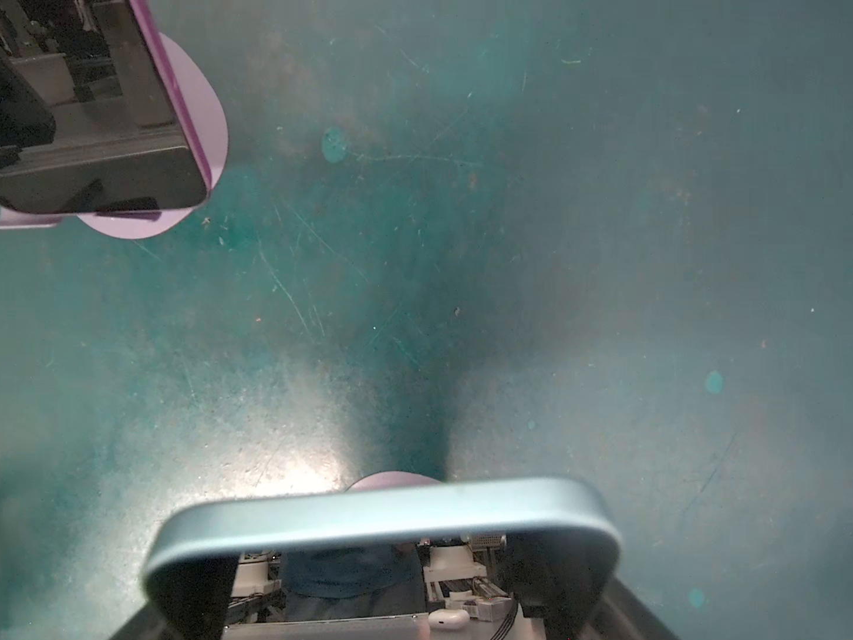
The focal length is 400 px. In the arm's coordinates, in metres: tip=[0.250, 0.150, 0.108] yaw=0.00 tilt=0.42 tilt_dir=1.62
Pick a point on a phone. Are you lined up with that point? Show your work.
Phone: pixel (34, 89)
Spot straight below the gripper: (393, 441)
Offset right in the picture: about -0.092 m
Offset up in the picture: about 0.111 m
Picture right, in the arm's axes = (cos(yaw), sin(yaw)) = (cos(0.00), sin(0.00)) = (1.000, 0.000)
Picture up, in the arm's axes = (-sin(yaw), cos(yaw)) = (0.000, 1.000)
Move = offset right * picture right + offset up * picture up = -0.092 * (1.000, 0.000) + 0.111 * (0.000, 1.000) = (-0.092, 0.111) m
Goal = tip + move = (0.250, 0.150) + (-0.092, 0.111) = (0.158, 0.261) m
Length of the move = sqrt((-0.092)^2 + 0.111^2) = 0.144 m
Lined up (within 0.02 m)? 0.144 >= 0.02, so no
